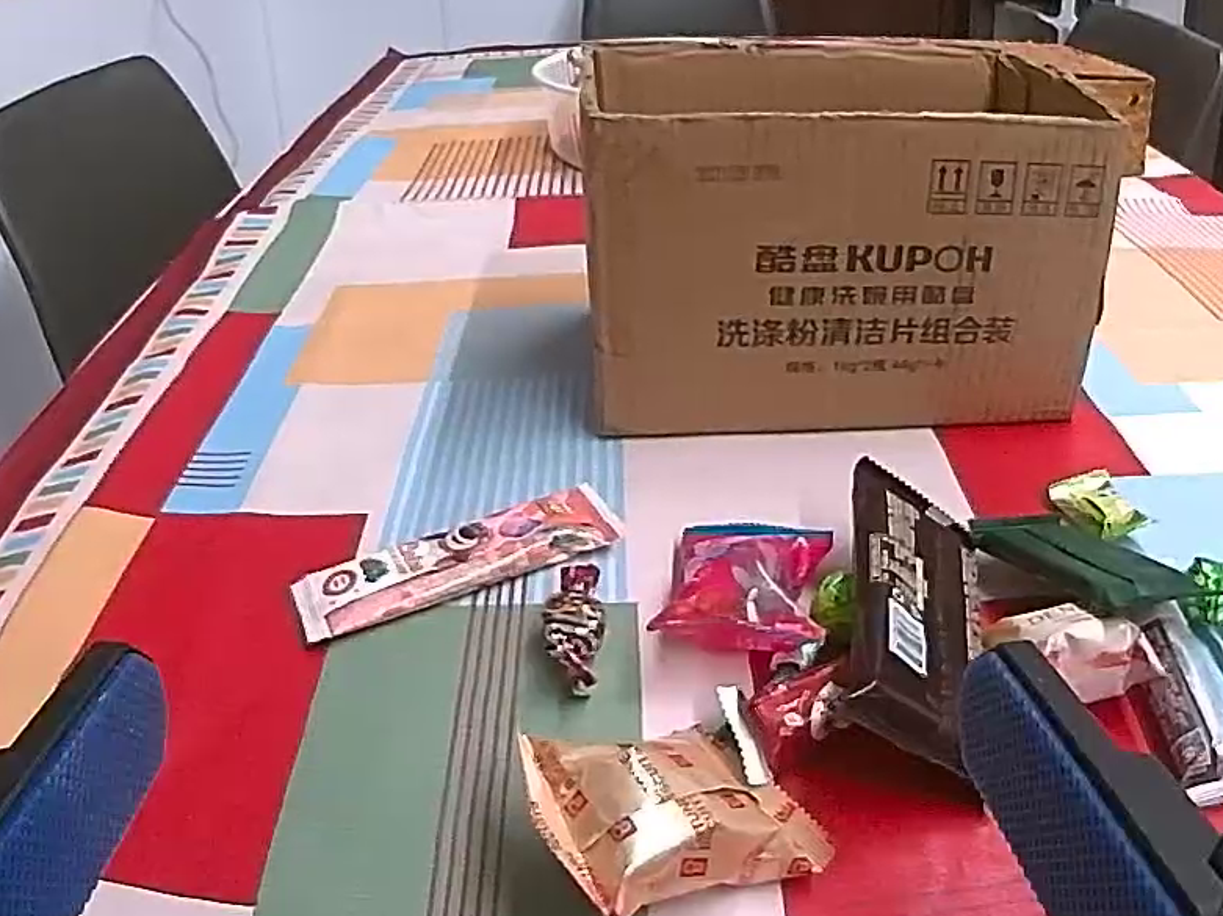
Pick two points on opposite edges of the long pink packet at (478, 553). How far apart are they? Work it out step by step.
True size ≈ 12.6 cm
Edges: (298, 614), (608, 510)
Apparent size = √((608 − 298)² + (614 − 510)²) = 327 px
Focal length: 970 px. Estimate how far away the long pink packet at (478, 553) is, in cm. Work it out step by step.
Distance = focal length × true size / apparent size = 970 × 12.6 / 327 = 37.4 cm
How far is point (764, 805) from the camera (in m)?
0.24
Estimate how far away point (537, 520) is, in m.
0.37
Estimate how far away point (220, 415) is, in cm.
47.5
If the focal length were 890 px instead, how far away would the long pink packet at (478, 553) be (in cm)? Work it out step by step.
Distance = focal length × true size / apparent size = 890 × 12.6 / 327 = 34.3 cm
